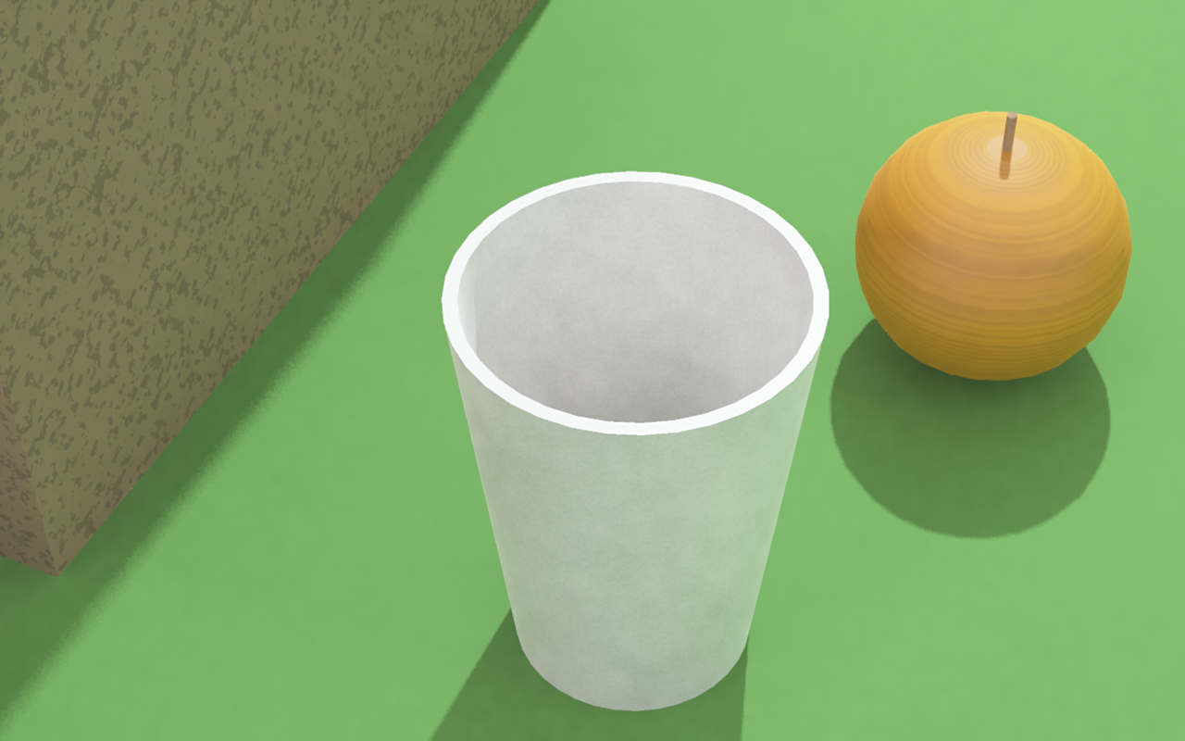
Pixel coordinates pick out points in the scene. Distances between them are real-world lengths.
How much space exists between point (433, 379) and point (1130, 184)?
205mm

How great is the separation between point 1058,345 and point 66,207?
0.235 meters

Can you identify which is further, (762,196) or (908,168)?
(762,196)

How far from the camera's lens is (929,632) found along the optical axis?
51.6cm

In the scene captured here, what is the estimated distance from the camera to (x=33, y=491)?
1.667ft

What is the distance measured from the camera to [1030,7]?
27.10 inches

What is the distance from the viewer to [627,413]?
0.513 m

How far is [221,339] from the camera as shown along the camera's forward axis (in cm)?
56.9

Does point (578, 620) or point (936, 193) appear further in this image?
point (936, 193)

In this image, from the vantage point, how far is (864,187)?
62.8cm

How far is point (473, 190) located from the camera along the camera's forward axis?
629 mm

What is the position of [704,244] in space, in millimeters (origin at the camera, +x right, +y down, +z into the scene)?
(24, -27, 480)

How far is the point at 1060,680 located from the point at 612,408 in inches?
4.63

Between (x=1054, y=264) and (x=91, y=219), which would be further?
(x=1054, y=264)

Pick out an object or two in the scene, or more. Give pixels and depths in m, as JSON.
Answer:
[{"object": "cup", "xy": [634, 342], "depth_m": 0.500}]

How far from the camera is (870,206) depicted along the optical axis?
554mm

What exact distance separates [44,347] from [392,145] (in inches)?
6.24

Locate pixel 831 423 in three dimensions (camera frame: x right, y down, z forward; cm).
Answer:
(6.0, 1.3, 56.3)
